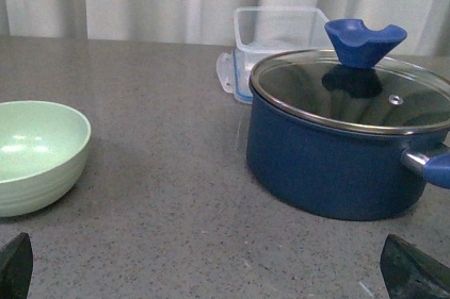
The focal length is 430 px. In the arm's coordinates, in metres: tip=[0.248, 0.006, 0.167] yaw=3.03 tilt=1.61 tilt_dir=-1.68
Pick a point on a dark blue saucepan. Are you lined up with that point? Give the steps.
Dark blue saucepan: at (370, 166)
Going straight down, the gripper lands: below the picture
Offset right in the picture ≈ 0.143 m
Offset up in the picture ≈ 0.196 m
Picture right, in the arm's axes = (cos(yaw), sin(yaw)) = (cos(3.03), sin(3.03)) = (-0.994, 0.111)
Picture up, in the arm's axes = (-sin(yaw), cos(yaw)) = (-0.111, -0.994)
Move = offset right × picture right + offset up × picture up = 0.143 × (-0.994, 0.111) + 0.196 × (-0.111, -0.994) = (-0.164, -0.179) m
New position = tip + move = (0.248, 0.006) + (-0.164, -0.179) = (0.084, -0.173) m
Length of the move = √((-0.164)² + (-0.179)²) = 0.243 m
Lined up (within 0.02 m)? 0.243 ≥ 0.02, so no
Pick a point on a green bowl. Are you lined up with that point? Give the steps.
Green bowl: at (5, 160)
Going straight down, the gripper lands: below the picture
Offset right in the picture ≈ -0.163 m
Offset up in the picture ≈ 0.273 m
Picture right, in the arm's axes = (cos(yaw), sin(yaw)) = (cos(3.03), sin(3.03)) = (-0.994, 0.111)
Picture up, in the arm's axes = (-sin(yaw), cos(yaw)) = (-0.111, -0.994)
Move = offset right × picture right + offset up × picture up = -0.163 × (-0.994, 0.111) + 0.273 × (-0.111, -0.994) = (0.132, -0.289) m
New position = tip + move = (0.248, 0.006) + (0.132, -0.289) = (0.380, -0.283) m
Length of the move = √(0.132² + (-0.289)²) = 0.318 m
Lined up (within 0.02 m)? 0.318 ≥ 0.02, so no
